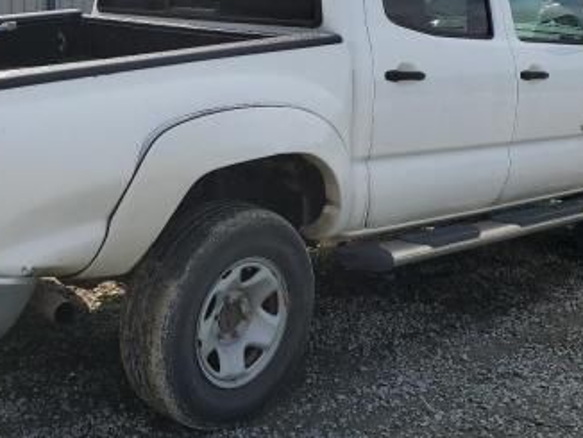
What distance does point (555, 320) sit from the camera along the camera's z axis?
5.03m

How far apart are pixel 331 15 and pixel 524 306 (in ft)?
7.09

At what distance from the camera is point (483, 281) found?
5584 millimetres

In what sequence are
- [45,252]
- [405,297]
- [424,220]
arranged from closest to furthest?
1. [45,252]
2. [424,220]
3. [405,297]

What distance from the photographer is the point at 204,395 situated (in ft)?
11.4

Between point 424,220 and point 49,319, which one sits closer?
point 49,319

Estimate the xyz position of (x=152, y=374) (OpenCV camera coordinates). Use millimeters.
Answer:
(-499, 559, 3336)

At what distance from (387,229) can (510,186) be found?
0.94 meters

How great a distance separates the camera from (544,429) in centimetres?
381

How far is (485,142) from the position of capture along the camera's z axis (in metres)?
4.57

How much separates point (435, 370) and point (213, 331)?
4.02ft

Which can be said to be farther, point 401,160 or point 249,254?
point 401,160

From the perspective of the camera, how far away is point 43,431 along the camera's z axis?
3.51m

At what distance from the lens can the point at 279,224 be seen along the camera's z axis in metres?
3.61

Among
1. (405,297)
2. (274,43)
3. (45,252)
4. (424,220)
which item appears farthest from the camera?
(405,297)

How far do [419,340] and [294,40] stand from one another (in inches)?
68.4

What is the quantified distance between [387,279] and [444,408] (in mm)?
1588

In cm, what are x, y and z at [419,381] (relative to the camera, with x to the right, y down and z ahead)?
(55, 71, 418)

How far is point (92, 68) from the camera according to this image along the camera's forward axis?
3004 mm

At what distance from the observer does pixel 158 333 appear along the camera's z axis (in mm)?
3301

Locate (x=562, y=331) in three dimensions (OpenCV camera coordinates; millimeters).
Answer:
(1363, 566, 4887)

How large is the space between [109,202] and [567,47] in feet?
10.0

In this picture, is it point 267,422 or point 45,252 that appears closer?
point 45,252
